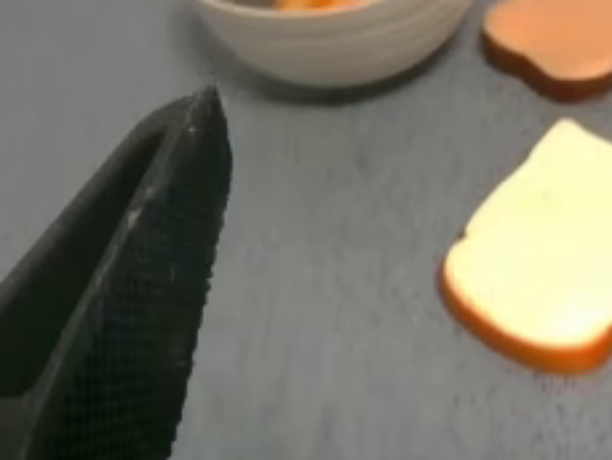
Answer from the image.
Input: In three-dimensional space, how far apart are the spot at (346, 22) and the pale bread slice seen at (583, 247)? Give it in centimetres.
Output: 16.8 cm
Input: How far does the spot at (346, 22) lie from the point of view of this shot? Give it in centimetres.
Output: 44.8 cm
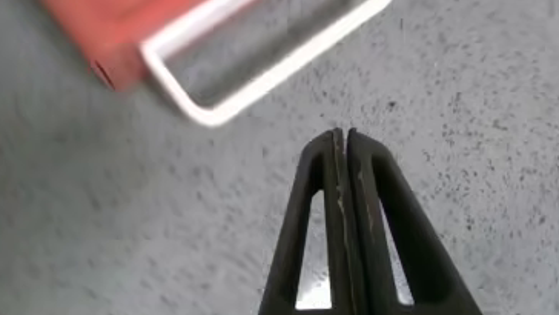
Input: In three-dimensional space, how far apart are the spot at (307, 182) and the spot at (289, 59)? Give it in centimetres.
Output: 17.5 cm
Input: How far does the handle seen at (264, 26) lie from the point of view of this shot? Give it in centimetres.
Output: 32.3 cm
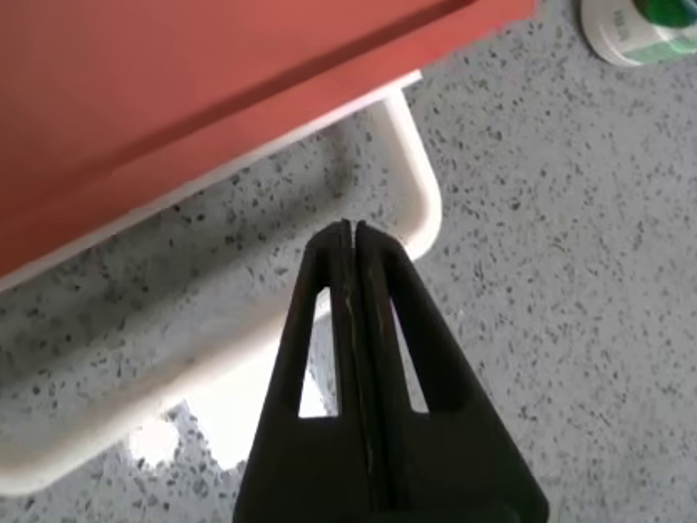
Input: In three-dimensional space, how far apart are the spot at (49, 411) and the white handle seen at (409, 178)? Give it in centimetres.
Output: 13.4 cm
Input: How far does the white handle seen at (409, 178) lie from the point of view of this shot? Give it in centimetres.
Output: 16.4 cm
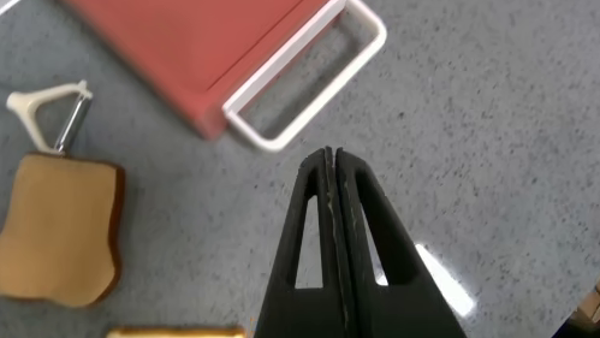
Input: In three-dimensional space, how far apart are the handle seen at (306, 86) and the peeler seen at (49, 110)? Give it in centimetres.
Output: 22.6 cm
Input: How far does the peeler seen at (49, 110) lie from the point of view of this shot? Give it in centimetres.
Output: 33.8 cm
